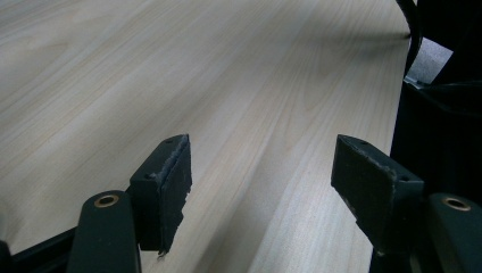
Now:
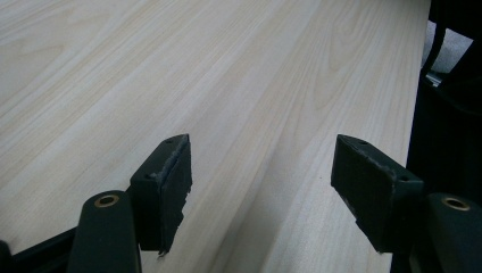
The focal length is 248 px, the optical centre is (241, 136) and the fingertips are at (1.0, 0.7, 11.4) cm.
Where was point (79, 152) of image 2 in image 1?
[81, 143]
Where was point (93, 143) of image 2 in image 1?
[95, 135]
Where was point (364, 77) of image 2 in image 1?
[351, 82]
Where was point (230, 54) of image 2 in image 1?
[226, 56]
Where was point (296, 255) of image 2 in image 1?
[281, 254]
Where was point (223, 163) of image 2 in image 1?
[218, 157]
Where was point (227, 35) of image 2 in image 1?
[225, 39]
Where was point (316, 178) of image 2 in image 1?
[305, 172]
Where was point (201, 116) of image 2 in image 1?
[198, 113]
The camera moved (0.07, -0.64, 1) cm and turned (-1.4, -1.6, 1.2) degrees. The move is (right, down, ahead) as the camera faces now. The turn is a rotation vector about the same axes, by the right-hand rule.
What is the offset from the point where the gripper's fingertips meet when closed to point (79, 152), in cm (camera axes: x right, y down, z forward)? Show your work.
In image 1: (81, 143)
Lens distortion: small
With the camera's turn undone = (81, 143) rotated by (1.4, 1.6, -1.2) degrees = (91, 140)
Disparity in x = 91 − 79 = 12 px
Pixels from centre = 91 − 241 = -150 px
Depth = (focal length × move right − pixels from centre × move ahead) ÷ disparity = (248 × 0.07 − (-150) × 1) ÷ 12 = (17.36 − (-150)) ÷ 12 = 167.36 ÷ 12 = 13.9 cm
Right of the camera = (x − centre x) × depth ÷ focal length = (79 − 241) × 13.9 ÷ 248 = -9.1 cm
Down from the camera = (y − centre y) × depth ÷ focal length = (152 − 136) × 13.9 ÷ 248 = 0.9 cm
From the fingertips = (right, down, depth) − fingertips = (-9.1, 0.9, 13.9) − (1.0, 0.7, 11.4) = (-10.1, 0.2, 2.5) cm
Between the fingers? no
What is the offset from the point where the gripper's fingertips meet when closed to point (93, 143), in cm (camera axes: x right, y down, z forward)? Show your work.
In image 1: (95, 135)
Lens distortion: small
With the camera's turn undone = (95, 135) rotated by (1.4, 1.6, -1.2) degrees = (104, 132)
Disparity in x = 104 − 93 = 11 px
Pixels from centre = 104 − 241 = -137 px
Depth = (focal length × move right − pixels from centre × move ahead) ÷ disparity = (248 × 0.07 − (-137) × 1) ÷ 11 = (17.36 − (-137)) ÷ 11 = 154.36 ÷ 11 = 14.0 cm
Right of the camera = (x − centre x) × depth ÷ focal length = (93 − 241) × 14.0 ÷ 248 = -8.4 cm
Down from the camera = (y − centre y) × depth ÷ focal length = (143 − 136) × 14.0 ÷ 248 = 0.4 cm
From the fingertips = (right, down, depth) − fingertips = (-8.4, 0.4, 14.0) − (1.0, 0.7, 11.4) = (-9.4, -0.3, 2.6) cm
Between the fingers? no
